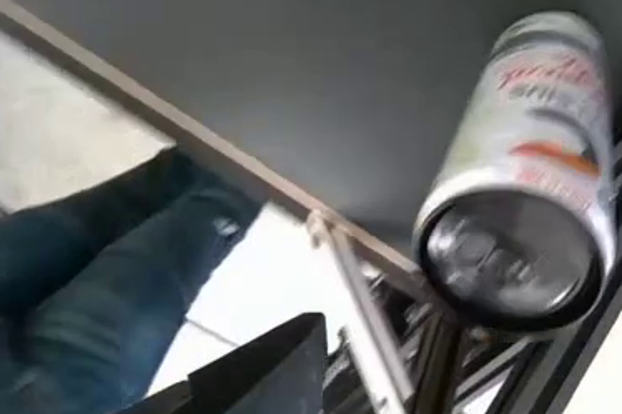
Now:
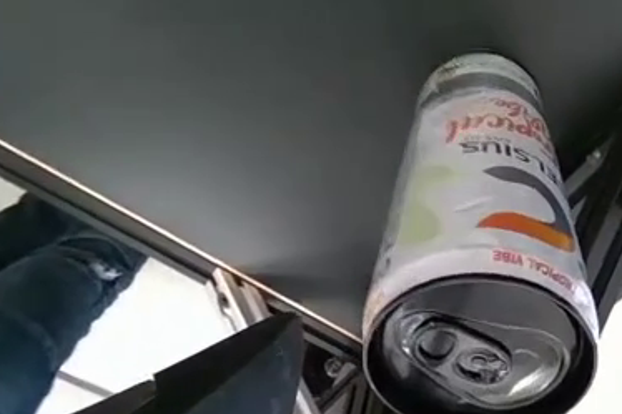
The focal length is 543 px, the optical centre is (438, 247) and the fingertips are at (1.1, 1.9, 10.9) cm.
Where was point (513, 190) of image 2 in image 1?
[549, 127]
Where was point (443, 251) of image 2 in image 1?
[477, 169]
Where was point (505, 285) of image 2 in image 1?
[528, 202]
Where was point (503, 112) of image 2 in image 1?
[554, 64]
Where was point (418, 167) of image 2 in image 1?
[474, 110]
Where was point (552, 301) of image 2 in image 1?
[568, 218]
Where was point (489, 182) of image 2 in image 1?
[528, 119]
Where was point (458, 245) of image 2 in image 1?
[490, 164]
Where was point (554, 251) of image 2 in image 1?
[576, 176]
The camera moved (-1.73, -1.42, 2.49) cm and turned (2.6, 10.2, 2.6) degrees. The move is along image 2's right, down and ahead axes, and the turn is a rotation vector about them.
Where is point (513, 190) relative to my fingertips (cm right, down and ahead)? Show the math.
In image 1: (549, 127)
Lens distortion: small
Without the rotation = (549, 127) rotated by (-2.6, -10.2, -2.6) degrees = (445, 152)
Shift in x = 445 - 513 = -68 px
Pixels from centre = 445 - 438 = 7 px
Depth = (focal length · move right - pixels from centre · move ahead) / shift = (543 · (-1.73) - 7 · 2.49) / (-68) = (-939.39 - 17.43) / (-68) = -956.82 / (-68) = 14.1 cm
Right of the camera = (x - centre x) · depth / focal length = (513 - 438) · 14.1 / 543 = 1.9 cm
Down from the camera = (y - centre y) · depth / focal length = (190 - 247) · 14.1 / 543 = -1.5 cm
From the fingertips = (right, down, depth) - fingertips = (1.9, -1.5, 14.1) - (1.1, 1.9, 10.9) = (0.8, -3.4, 3.2) cm
Is that point where the fingertips would close? no
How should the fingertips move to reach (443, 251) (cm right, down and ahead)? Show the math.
In image 1: (477, 169)
Lens distortion: small
Without the rotation = (477, 169) rotated by (-2.6, -10.2, -2.6) degrees = (377, 194)
Shift in x = 377 - 443 = -66 px
Pixels from centre = 377 - 438 = -61 px
Depth = (focal length · move right - pixels from centre · move ahead) / shift = (543 · (-1.73) - (-61) · 2.49) / (-66) = (-939.39 - (-151.89)) / (-66) = -787.5 / (-66) = 11.9 cm
Right of the camera = (x - centre x) · depth / focal length = (443 - 438) · 11.9 / 543 = 0.1 cm
Down from the camera = (y - centre y) · depth / focal length = (251 - 247) · 11.9 / 543 = 0.1 cm
From the fingertips = (right, down, depth) - fingertips = (0.1, 0.1, 11.9) - (1.1, 1.9, 10.9) = (-1.0, -1.8, 1.0) cm
Is that point where the fingertips would close? no
